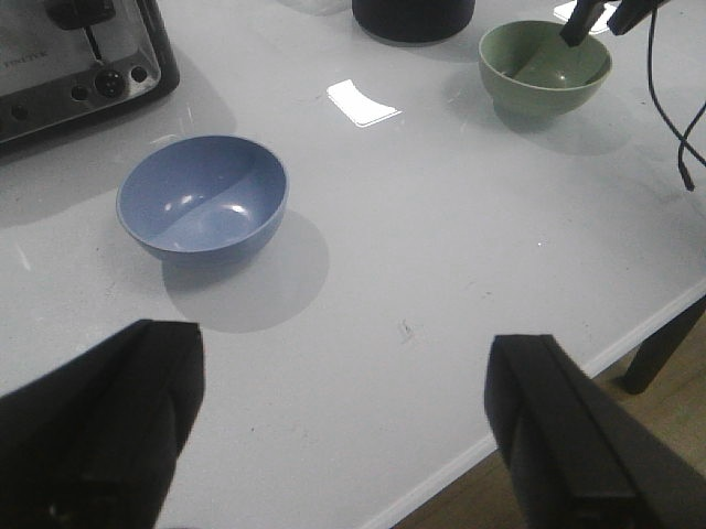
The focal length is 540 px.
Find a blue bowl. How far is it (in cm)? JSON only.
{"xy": [202, 203], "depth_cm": 49.2}
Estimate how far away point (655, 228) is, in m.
0.484
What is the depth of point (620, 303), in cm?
43.4
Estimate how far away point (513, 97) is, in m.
0.550
